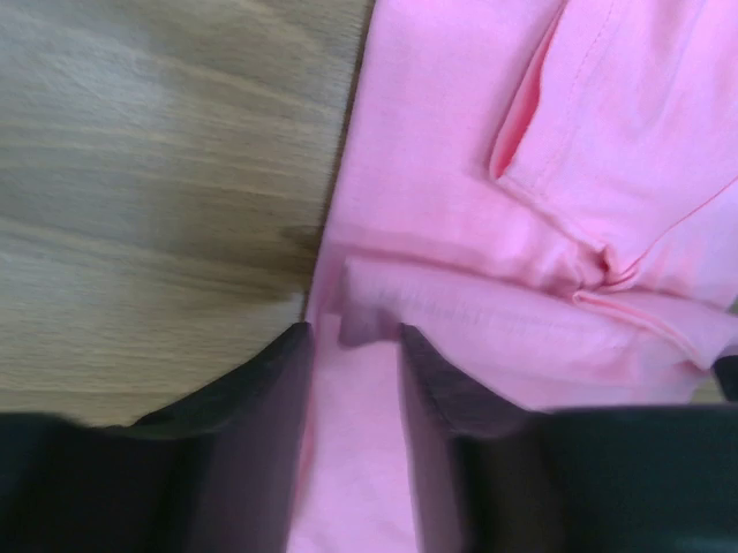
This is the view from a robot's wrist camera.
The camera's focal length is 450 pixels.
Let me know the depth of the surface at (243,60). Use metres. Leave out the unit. 0.131
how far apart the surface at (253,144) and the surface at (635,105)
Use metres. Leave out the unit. 0.134
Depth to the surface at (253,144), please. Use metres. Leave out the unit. 0.141
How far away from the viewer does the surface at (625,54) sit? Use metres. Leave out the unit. 0.150
